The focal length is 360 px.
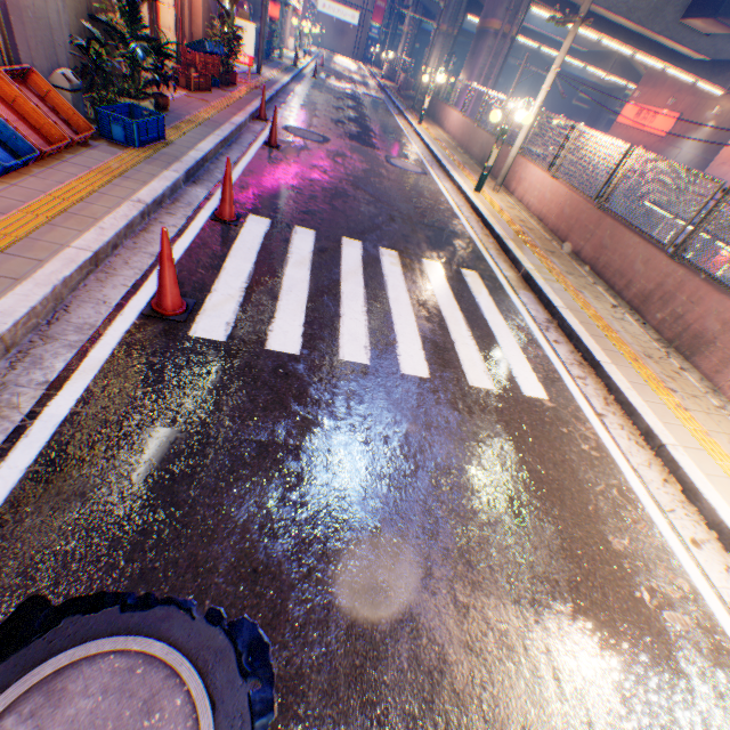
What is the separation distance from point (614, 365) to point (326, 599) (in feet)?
16.1

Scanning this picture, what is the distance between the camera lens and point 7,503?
6.92ft

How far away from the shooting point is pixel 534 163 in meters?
10.7

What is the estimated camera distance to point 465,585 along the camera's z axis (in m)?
2.50

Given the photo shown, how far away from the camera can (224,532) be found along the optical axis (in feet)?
7.62

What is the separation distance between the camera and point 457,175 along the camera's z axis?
39.4ft

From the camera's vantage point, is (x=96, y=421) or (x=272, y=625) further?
(x=96, y=421)

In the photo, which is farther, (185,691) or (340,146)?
(340,146)

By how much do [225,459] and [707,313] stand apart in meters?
7.12

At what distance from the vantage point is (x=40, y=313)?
305cm

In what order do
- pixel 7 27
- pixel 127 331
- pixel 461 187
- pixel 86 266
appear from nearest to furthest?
pixel 127 331 → pixel 86 266 → pixel 7 27 → pixel 461 187

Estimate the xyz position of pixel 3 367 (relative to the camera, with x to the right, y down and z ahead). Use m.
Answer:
(-2.67, 0.02, 2.70)

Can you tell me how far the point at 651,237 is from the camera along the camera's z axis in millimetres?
6730

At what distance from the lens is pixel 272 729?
1.75 metres

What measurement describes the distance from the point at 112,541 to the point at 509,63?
9354cm

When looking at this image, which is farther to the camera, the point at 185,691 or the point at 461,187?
the point at 461,187

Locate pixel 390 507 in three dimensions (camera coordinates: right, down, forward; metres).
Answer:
(0.20, 1.08, 2.78)

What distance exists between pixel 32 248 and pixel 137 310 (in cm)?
112

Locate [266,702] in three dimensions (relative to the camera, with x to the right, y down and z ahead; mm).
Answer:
(-489, 1671, 1810)

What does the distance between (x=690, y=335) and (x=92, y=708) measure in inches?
311

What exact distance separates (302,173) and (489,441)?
7286 millimetres

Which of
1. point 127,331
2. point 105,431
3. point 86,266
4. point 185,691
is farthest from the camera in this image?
point 86,266

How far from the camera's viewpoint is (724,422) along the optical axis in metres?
4.77
